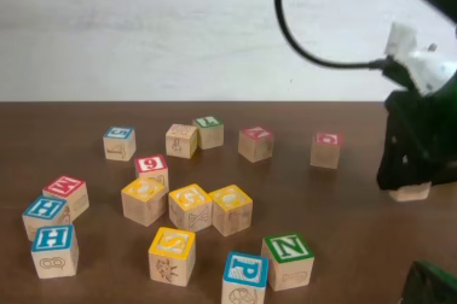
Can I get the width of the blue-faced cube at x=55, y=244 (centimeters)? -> 3.4 cm
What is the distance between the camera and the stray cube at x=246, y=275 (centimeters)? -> 27.8 cm
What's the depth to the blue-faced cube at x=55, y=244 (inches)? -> 12.0 in
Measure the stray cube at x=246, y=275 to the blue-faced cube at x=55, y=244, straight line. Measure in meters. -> 0.148 m
